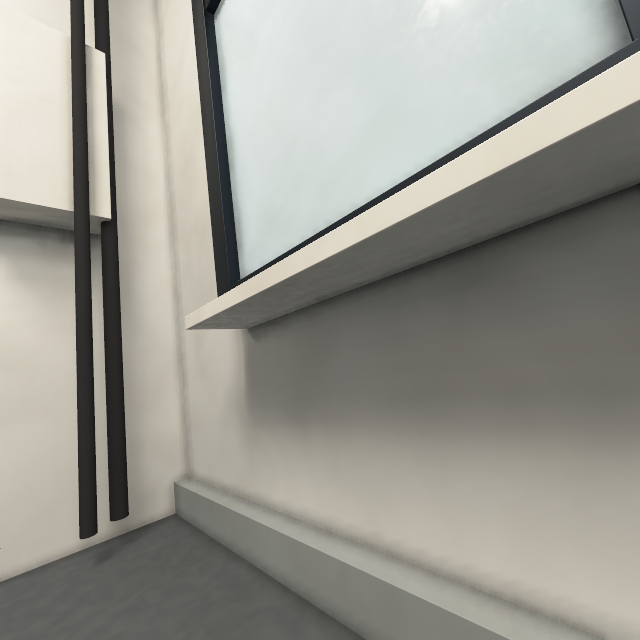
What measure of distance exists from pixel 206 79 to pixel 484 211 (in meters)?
1.171

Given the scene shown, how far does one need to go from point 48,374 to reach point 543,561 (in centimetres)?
154.9

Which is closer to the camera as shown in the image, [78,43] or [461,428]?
[461,428]

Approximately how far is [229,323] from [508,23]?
33.58 inches

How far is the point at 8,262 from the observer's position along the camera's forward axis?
1193 mm

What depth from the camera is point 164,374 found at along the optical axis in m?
1.475

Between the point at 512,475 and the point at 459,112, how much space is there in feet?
1.901

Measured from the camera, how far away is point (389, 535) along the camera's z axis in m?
0.663

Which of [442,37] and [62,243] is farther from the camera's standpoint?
[62,243]

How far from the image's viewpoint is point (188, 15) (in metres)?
1.503

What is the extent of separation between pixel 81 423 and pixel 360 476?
37.98 inches

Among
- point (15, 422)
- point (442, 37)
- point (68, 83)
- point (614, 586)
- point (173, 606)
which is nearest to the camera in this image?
point (614, 586)

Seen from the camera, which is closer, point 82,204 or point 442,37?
point 442,37

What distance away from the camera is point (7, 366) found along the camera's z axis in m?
1.134

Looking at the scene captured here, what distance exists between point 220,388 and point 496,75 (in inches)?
46.51

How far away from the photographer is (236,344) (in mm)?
1144

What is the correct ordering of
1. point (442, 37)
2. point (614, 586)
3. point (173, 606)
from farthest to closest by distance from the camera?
point (173, 606), point (442, 37), point (614, 586)

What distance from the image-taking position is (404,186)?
0.534 m

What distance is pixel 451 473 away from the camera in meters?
0.568

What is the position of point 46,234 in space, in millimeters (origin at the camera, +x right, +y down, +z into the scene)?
(-1107, -346, 1288)

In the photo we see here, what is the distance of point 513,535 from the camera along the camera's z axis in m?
0.496

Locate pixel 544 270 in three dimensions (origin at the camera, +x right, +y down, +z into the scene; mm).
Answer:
(331, -73, 469)

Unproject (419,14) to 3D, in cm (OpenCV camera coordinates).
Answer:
(17.5, -53.7, 56.0)
